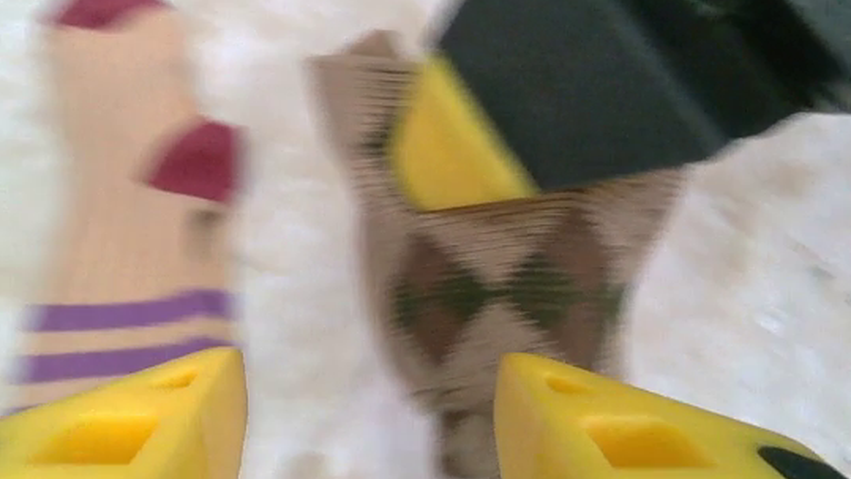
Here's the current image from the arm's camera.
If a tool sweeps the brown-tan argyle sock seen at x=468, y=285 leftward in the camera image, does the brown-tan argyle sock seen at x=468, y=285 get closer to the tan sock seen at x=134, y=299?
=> Yes.
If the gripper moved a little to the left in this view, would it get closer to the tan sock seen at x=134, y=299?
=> Yes.
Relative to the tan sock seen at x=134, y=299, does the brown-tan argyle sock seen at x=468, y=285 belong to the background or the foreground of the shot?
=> The foreground.
